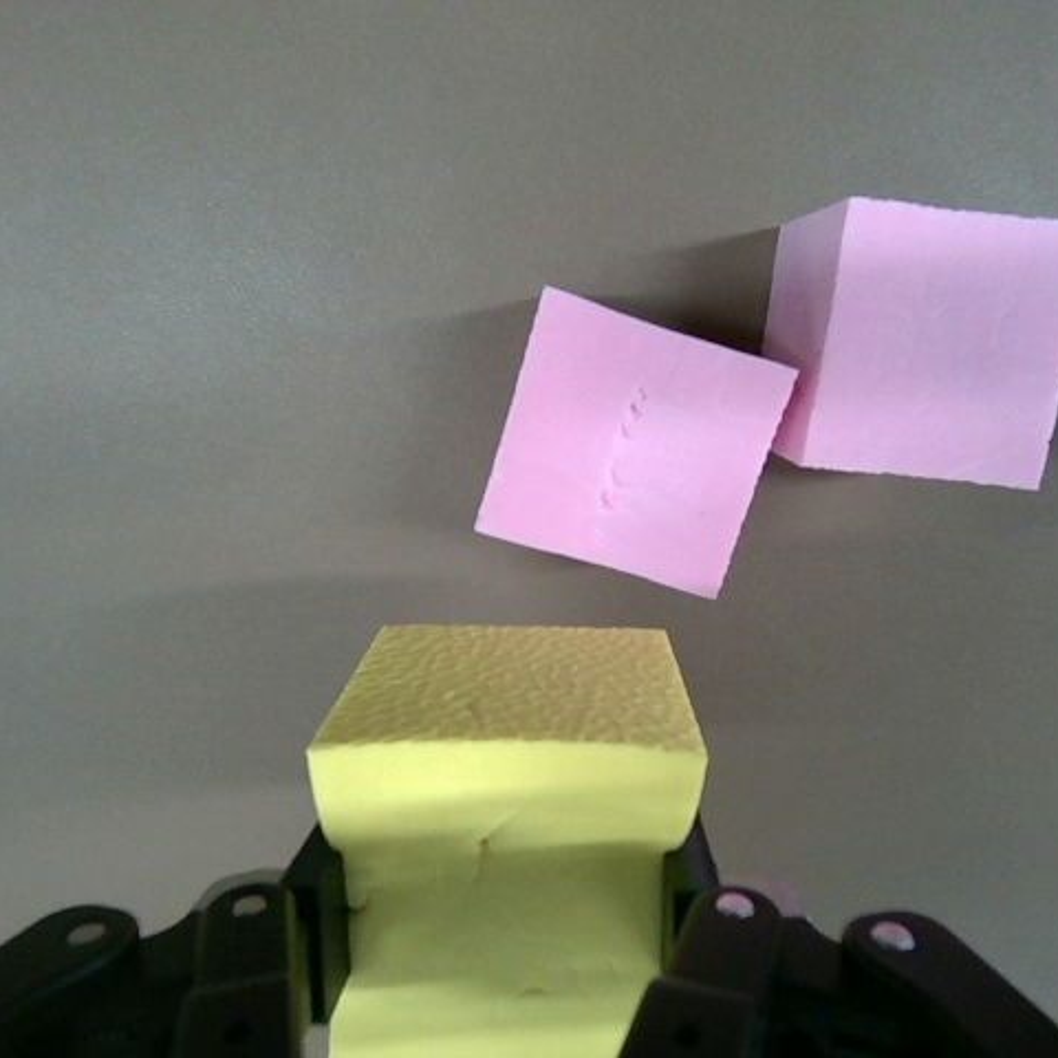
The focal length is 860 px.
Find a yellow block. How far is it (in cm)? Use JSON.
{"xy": [508, 772], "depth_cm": 13.0}
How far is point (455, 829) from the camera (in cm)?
13.1
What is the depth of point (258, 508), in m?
0.268
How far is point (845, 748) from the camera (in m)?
0.292
